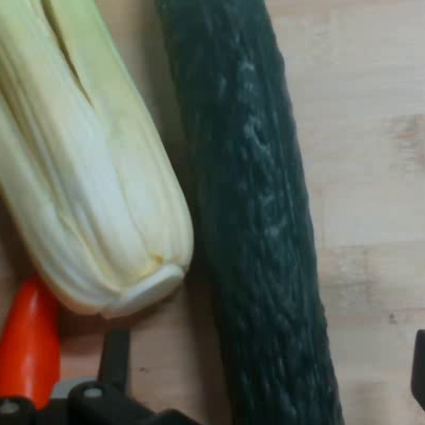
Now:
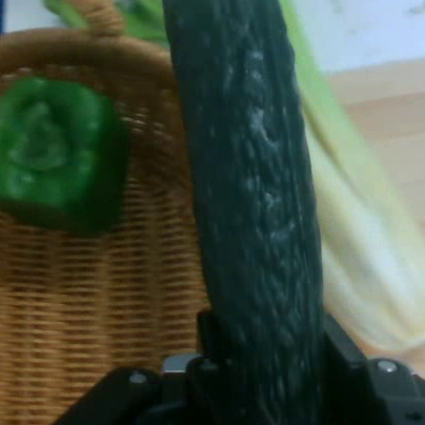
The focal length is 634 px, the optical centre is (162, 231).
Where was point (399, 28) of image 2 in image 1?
out of view
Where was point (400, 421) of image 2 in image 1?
on the gripper
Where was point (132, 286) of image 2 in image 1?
out of view
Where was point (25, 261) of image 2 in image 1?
out of view
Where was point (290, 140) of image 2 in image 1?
moved
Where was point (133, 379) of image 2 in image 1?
on the gripper
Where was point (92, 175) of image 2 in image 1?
out of view
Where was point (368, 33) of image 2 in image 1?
out of view
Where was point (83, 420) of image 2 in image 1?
on the gripper
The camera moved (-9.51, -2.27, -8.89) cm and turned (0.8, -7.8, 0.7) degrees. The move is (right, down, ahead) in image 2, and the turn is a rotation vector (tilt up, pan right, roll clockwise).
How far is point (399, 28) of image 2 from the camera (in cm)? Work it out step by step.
Match in image 1: out of view, so can't triangulate
Depth ≈ 38.3 cm
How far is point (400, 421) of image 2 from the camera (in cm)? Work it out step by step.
Match in image 1: it moves with the camera, so can't triangulate
Depth ≈ 10.6 cm
